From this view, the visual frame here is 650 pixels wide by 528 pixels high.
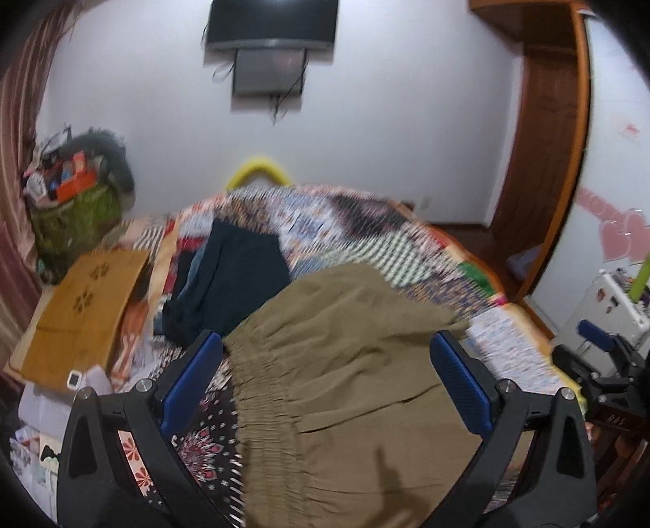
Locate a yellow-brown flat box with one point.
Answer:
(85, 309)

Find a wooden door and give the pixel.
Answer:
(544,122)

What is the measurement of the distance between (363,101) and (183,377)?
165.6cm

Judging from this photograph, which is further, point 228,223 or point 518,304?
point 518,304

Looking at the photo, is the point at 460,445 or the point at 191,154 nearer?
the point at 460,445

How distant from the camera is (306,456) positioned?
0.168 meters

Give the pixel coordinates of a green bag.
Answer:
(77,215)

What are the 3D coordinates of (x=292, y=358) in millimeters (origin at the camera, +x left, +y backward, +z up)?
(41, -286, -118)

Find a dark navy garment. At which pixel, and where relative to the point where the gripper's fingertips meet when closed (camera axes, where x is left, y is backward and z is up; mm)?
[232,284], offset (188, -344, -12)

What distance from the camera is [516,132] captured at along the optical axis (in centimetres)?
153.5

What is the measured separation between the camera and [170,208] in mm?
1385

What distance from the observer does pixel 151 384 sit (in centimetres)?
6.4

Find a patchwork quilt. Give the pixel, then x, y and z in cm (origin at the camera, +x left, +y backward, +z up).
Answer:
(366, 228), at (-11.9, -73.6, 10.1)

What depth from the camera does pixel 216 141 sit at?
1.250 metres

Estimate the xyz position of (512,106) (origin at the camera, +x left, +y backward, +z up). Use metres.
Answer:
(-1.714, -1.477, 1.432)

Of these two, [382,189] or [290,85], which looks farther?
[382,189]

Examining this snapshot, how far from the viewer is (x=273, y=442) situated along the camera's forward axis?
0.570ft

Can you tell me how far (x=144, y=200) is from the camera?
1.290 meters

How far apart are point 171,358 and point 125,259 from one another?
462 mm

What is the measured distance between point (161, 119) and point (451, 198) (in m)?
2.258

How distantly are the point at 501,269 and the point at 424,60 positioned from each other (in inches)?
65.40

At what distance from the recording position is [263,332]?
35.0 centimetres
